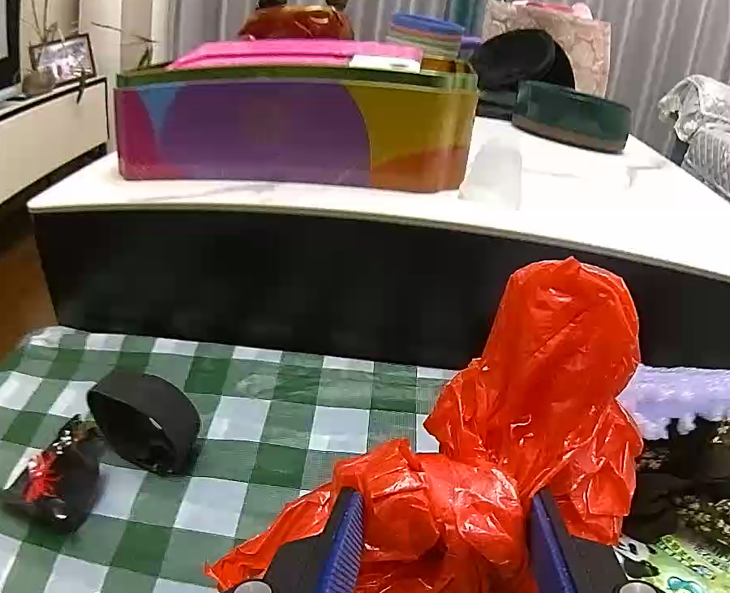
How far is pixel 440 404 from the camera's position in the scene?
12.5 cm

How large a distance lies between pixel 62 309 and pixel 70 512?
0.612 ft

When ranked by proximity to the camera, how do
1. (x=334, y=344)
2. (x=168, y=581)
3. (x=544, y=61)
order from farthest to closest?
(x=544, y=61) → (x=334, y=344) → (x=168, y=581)

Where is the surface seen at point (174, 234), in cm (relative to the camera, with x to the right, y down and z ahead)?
(-11.5, -4.0, 28.5)

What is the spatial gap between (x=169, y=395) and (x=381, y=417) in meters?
0.12

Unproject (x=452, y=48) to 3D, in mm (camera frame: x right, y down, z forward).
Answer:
(117, -385, 692)

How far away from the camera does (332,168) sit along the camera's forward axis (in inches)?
11.49

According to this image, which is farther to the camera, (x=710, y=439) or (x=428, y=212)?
(x=428, y=212)

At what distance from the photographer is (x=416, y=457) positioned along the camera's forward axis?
11.5 centimetres

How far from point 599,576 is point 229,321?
0.897 ft

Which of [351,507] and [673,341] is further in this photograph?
[673,341]

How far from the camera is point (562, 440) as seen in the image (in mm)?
108

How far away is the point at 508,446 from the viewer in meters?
0.11

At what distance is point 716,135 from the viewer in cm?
119.7

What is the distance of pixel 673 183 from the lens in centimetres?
43.3

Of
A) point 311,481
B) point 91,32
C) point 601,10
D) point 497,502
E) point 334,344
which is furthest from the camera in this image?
point 601,10

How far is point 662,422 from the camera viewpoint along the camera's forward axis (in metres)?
0.16

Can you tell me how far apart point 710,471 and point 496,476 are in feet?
0.48

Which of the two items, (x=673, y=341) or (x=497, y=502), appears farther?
(x=673, y=341)

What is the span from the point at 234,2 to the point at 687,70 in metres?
1.91

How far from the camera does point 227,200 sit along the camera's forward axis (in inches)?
10.86

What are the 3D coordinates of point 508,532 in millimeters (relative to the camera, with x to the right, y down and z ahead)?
(31, 52, 99)

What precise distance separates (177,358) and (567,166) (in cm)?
34.8
